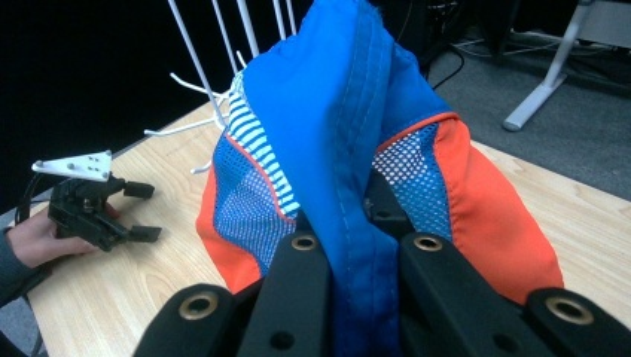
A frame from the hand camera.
does point column 66, row 72 exceed 2 m in distance from the camera
Return a boolean.
Answer:
false
How far from the camera would you say point column 539, row 128 is? I need it in m. Leave out the unit.
Answer:
1.38
i need the depth for point column 448, row 145
I need it in m. Leave out the unit.
Answer:
0.12
Along the viewing direction, how far away is point column 408, row 182? I need it in m. Leave out the unit.
Answer:
0.12
